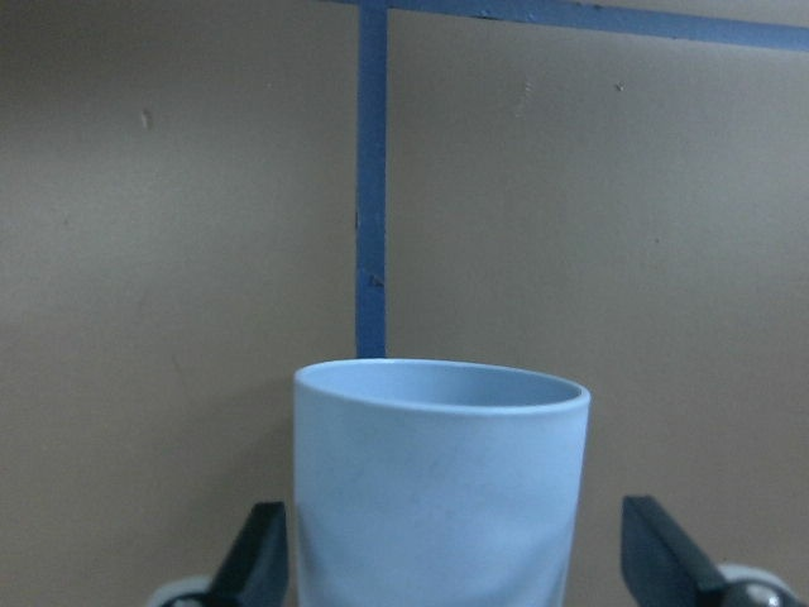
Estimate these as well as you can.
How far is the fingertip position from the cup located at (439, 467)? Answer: ~3.4 cm
